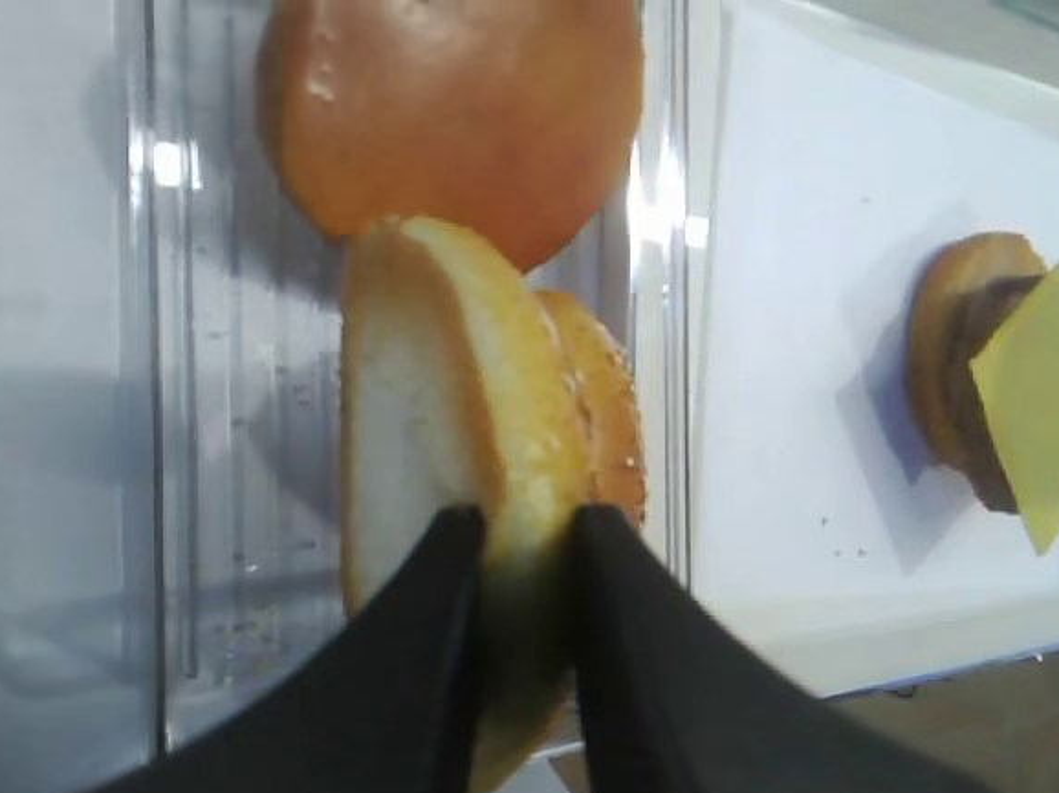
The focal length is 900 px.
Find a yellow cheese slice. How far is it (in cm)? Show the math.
Position in the image: (1039, 367)
Edges: (1037, 286), (1037, 552)
Size in the image = 552 - 286 = 266 px
True size ≈ 9.8 cm
Depth = focal length · true size / size in the image = 900 · 9.8 / 266 = 33.2 cm
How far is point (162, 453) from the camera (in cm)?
21.7
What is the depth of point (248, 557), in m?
0.227
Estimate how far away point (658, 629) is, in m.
0.085
